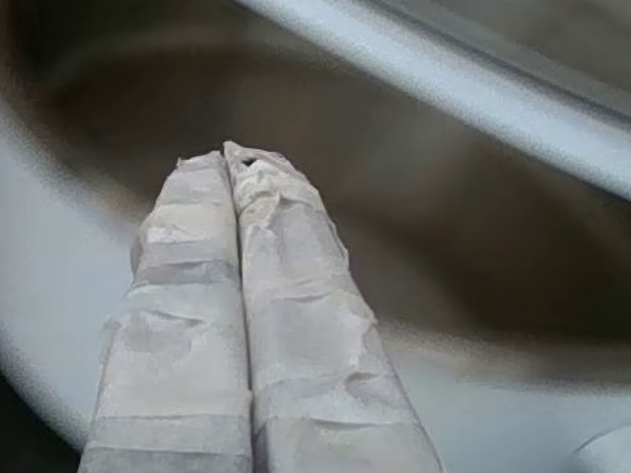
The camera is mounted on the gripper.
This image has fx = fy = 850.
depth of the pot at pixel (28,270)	255mm.
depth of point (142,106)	431mm.
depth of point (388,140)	454mm.
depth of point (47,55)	381mm.
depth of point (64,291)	246mm.
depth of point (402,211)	426mm.
